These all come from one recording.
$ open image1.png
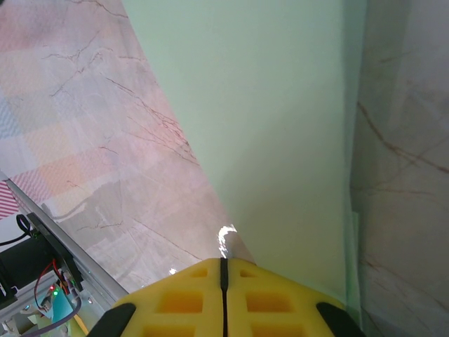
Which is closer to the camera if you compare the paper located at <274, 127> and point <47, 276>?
The paper located at <274, 127>.

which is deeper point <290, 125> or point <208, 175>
Point <208, 175>.

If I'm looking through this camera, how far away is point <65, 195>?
~23.3 centimeters.

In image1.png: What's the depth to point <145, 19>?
~7.2 centimeters.

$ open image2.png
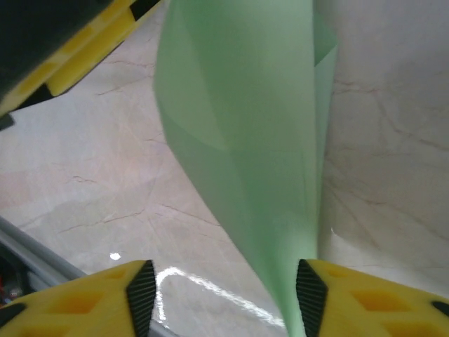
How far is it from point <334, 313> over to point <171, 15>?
~13.3 centimeters.

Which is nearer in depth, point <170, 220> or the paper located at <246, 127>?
The paper located at <246, 127>.

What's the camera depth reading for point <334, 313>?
~6.6 centimeters.

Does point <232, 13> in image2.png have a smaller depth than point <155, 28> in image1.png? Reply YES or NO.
NO.

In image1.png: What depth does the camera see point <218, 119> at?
~7.0 centimeters.

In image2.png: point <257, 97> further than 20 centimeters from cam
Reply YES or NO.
NO.

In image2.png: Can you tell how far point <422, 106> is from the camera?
~8.4 centimeters.

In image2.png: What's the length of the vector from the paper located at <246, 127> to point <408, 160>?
~6.0 centimeters.

